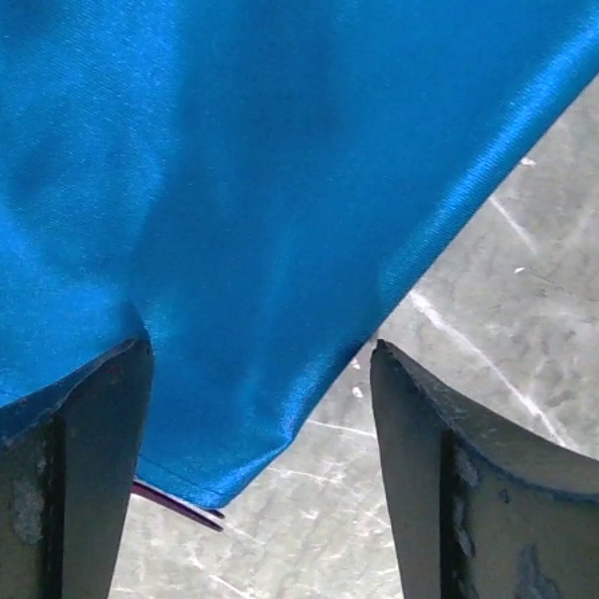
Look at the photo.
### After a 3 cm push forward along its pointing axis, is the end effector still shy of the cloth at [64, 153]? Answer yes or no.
no

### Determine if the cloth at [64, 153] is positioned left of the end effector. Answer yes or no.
yes

